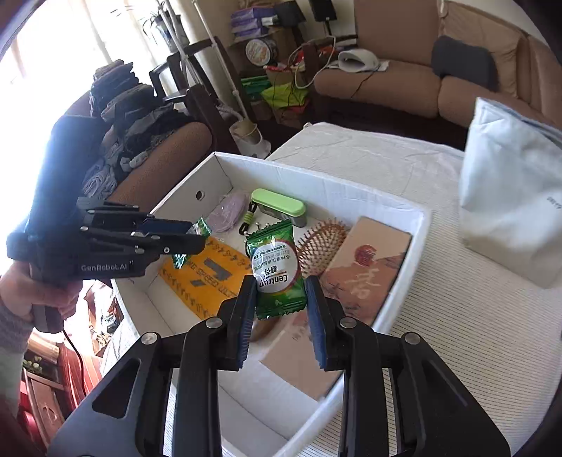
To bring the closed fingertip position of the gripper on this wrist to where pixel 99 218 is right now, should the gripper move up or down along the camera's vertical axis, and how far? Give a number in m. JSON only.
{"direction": "up", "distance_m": 0.043}

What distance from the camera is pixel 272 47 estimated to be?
119.5cm

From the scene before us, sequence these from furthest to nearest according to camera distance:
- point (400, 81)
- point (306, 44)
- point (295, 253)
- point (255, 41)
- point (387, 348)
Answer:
point (255, 41)
point (306, 44)
point (400, 81)
point (295, 253)
point (387, 348)

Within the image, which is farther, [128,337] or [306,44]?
[306,44]

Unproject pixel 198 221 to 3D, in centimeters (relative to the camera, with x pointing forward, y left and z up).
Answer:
(20.1, 7.9, 0.4)

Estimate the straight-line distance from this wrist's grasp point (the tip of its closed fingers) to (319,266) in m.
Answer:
0.17

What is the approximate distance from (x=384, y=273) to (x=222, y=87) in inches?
65.32

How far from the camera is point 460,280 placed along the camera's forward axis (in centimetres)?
22.3

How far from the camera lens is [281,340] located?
0.686ft

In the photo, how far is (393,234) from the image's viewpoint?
24.9 cm

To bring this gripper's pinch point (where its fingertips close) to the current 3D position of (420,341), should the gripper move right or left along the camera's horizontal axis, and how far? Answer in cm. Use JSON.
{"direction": "right", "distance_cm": 5.2}

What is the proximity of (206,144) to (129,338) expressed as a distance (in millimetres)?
787

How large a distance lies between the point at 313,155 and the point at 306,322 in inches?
14.64

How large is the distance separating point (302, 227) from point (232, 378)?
10.18 inches

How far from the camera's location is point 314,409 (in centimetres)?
18.6

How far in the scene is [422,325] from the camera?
0.698 ft

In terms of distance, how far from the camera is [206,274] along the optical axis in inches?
13.61

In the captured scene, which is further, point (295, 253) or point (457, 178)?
point (457, 178)

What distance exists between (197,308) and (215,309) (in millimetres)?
34

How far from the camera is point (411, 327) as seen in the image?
21.7 cm

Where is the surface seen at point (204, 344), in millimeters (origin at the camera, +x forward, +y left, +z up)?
(65, 26, -41)

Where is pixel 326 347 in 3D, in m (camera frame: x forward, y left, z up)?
(0.069, -0.017, -0.044)

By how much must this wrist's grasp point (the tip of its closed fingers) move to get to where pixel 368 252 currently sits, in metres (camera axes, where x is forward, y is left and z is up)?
(0.116, -0.107, 0.005)

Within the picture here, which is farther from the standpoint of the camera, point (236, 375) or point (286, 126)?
point (286, 126)

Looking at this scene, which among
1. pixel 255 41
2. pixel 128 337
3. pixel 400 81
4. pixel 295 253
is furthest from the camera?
pixel 255 41

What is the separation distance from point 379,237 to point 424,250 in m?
0.10

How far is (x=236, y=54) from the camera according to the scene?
1335 millimetres
